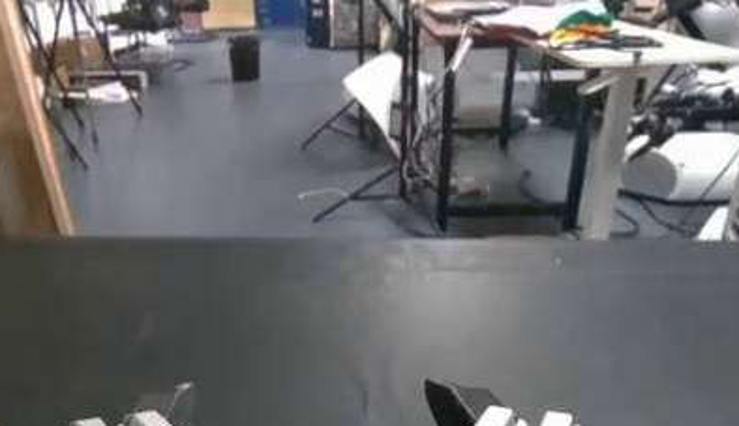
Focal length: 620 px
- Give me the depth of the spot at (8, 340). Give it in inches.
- About 18.9 in from the camera.
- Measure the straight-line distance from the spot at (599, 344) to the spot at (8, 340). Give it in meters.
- Best guess: 0.480 m.
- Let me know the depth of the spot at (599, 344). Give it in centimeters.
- It's about 49.3 cm away.
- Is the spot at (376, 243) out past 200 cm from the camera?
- No.
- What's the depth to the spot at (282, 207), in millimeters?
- 2730 mm.
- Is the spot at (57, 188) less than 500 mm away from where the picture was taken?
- No.
